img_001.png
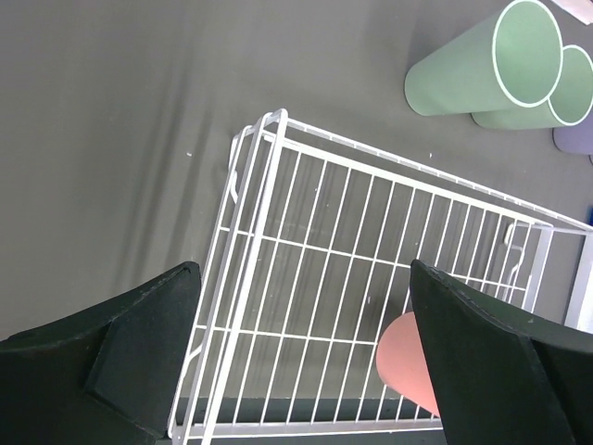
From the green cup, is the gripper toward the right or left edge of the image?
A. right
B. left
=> B
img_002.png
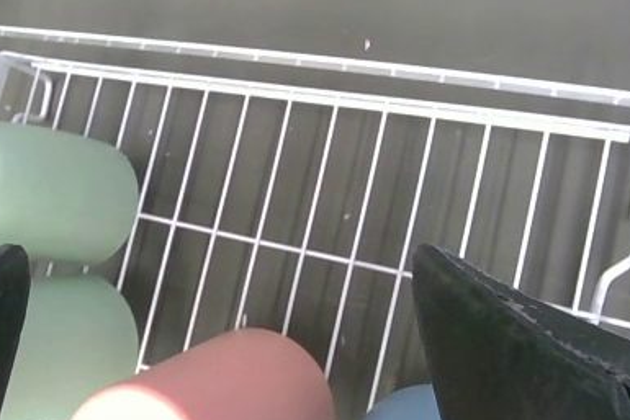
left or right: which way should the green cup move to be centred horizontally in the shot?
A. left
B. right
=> B
